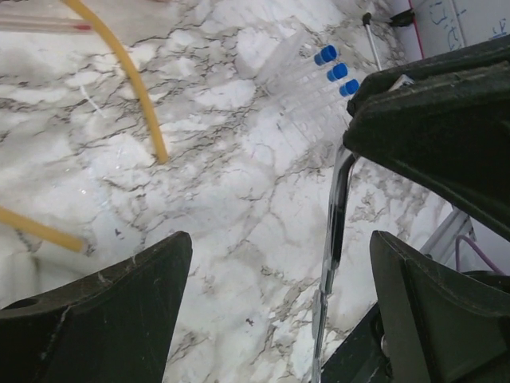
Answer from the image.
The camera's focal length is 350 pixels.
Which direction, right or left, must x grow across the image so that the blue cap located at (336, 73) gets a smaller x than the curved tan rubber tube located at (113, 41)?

Left.

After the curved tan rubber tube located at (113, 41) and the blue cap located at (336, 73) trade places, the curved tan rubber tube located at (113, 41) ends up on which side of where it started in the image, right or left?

Right.

